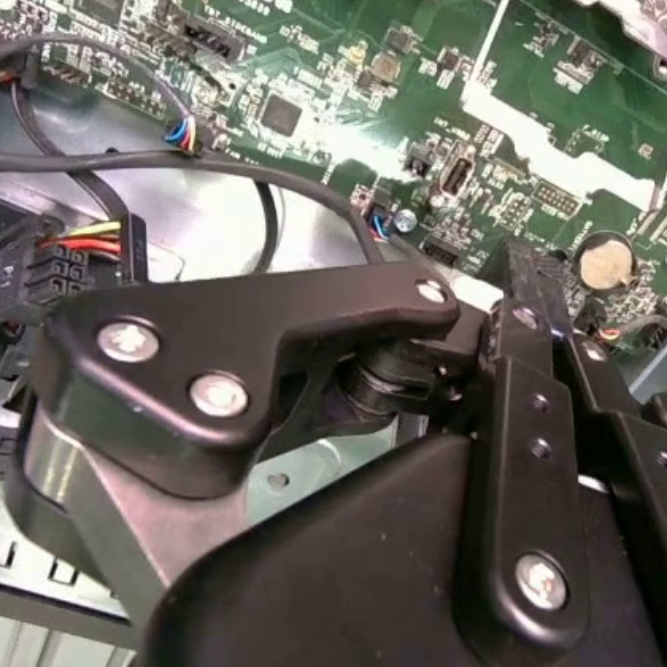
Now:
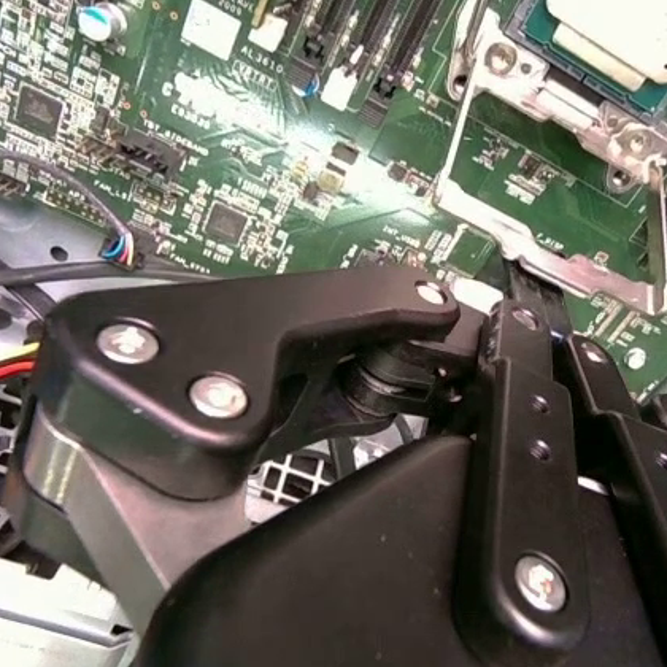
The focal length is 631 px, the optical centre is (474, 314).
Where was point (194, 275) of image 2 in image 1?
[250, 166]
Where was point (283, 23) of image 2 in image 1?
out of view
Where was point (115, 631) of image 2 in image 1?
hidden
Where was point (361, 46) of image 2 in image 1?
out of view
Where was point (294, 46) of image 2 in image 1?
out of view
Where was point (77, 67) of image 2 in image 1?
out of view
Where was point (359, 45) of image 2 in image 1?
out of view
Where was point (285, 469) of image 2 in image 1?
hidden
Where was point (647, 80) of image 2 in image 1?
out of view
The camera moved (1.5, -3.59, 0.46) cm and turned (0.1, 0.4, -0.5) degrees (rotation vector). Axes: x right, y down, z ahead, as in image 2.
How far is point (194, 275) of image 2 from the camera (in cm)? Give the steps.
Match in image 1: (250, 166)
Lens distortion: small
With the camera's turn undone = (250, 166) rotated by (-0.1, -0.4, 0.5) degrees = (246, 165)
Disparity in y = 165 - 275 = -110 px
Pixels from centre = 165 - 314 = -149 px
Depth = (focal length × move down - pixels from centre × move ahead) / disparity = (631 × (-3.59) - (-149) × 0.46) / (-110) = (-2265.29 - (-68.54)) / (-110) = -2196.75 / (-110) = 20.0 cm
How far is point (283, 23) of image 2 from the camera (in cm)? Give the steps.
Match in image 1: out of view, so can't triangulate
Estimated depth ≈ 15.3 cm
